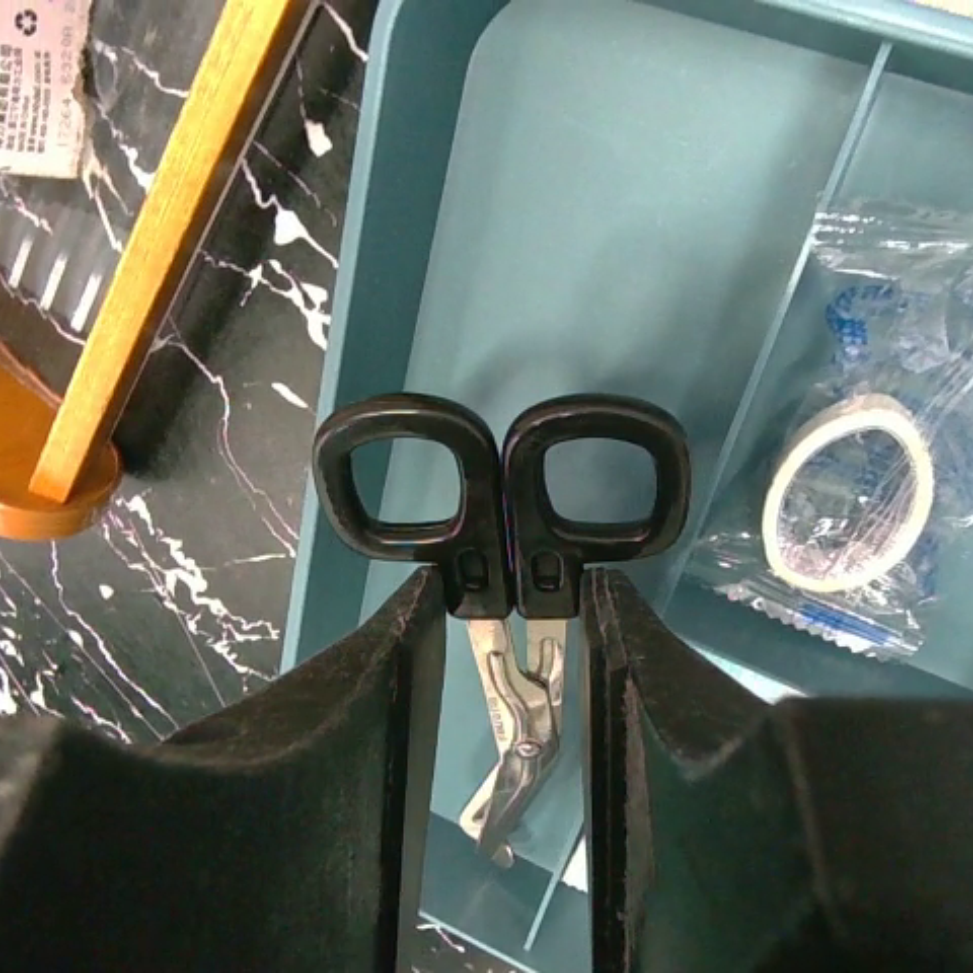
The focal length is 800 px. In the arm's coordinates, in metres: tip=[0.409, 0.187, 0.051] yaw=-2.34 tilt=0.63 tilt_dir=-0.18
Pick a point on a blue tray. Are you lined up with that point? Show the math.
Blue tray: pixel (592, 181)
Spot straight below the gripper: (517, 583)
Gap right in the image ≈ 0.003 m
Gap up in the image ≈ 0.071 m
Image right, in the arm's axes = (cos(yaw), sin(yaw)) = (cos(-2.34), sin(-2.34)) = (-0.696, -0.718)
Image up, in the arm's axes = (-sin(yaw), cos(yaw)) = (0.718, -0.696)
Move = gap right · image right + gap up · image up = 0.003 · (-0.696, -0.718) + 0.071 · (0.718, -0.696) = (0.049, -0.052) m
Target = tip + move = (0.409, 0.187) + (0.049, -0.052) = (0.458, 0.135) m
Distance to move = √(0.049² + (-0.052)²) = 0.071 m
Lined up (within 0.02 m)? 0.071 ≥ 0.02, so no
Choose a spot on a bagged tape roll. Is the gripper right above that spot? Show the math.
Bagged tape roll: pixel (872, 556)
Spot straight below the gripper: (517, 583)
Gap right in the image ≈ 0.062 m
Gap up in the image ≈ 0.007 m
Image right, in the arm's axes = (cos(yaw), sin(yaw)) = (cos(-2.34), sin(-2.34)) = (-0.696, -0.718)
Image up, in the arm's axes = (-sin(yaw), cos(yaw)) = (0.718, -0.696)
Move = gap right · image right + gap up · image up = 0.062 · (-0.696, -0.718) + 0.007 · (0.718, -0.696) = (-0.038, -0.049) m
Target = tip + move = (0.409, 0.187) + (-0.038, -0.049) = (0.371, 0.138) m
Distance to move = √((-0.038)² + (-0.049)²) = 0.062 m
Lined up (within 0.02 m)? 0.062 ≥ 0.02, so no
